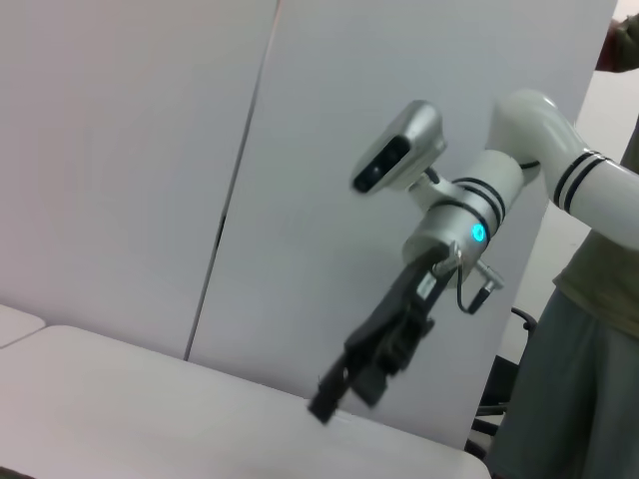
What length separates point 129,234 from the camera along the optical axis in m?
0.795

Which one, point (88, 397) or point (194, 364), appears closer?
point (88, 397)

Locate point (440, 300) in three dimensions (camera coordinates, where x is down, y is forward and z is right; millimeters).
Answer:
(74, 778, 164)

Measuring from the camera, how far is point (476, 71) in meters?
0.734

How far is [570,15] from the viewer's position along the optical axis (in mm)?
718

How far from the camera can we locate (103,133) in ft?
2.554

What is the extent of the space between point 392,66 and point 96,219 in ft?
1.391

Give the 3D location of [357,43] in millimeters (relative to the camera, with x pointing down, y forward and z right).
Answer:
(-242, 740, 55)

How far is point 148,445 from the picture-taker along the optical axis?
58.3 centimetres

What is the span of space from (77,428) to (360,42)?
1.733ft

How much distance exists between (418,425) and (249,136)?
0.434 m

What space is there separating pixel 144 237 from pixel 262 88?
0.245 m

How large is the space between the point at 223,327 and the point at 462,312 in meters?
0.311

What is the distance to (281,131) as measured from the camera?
76.1cm

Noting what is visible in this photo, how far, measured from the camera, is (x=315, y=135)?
75.8cm

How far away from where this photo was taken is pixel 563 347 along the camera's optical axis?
0.972m

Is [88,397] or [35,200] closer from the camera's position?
[88,397]

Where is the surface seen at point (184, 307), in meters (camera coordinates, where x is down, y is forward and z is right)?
(0.085, 0.804, -0.169)

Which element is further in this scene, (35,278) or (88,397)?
(35,278)

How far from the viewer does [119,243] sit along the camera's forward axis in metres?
0.798

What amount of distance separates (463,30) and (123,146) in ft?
1.452
